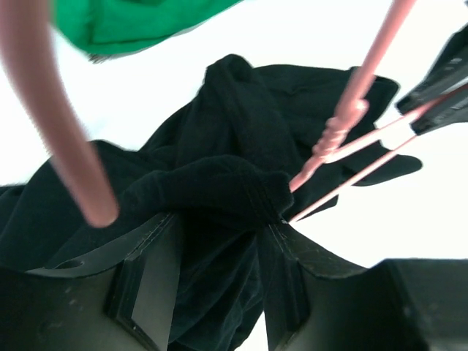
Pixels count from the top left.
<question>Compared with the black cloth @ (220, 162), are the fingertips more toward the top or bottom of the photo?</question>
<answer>bottom</answer>
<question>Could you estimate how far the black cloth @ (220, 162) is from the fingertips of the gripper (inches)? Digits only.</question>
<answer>1.1</answer>
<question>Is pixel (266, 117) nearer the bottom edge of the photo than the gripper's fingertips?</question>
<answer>no</answer>
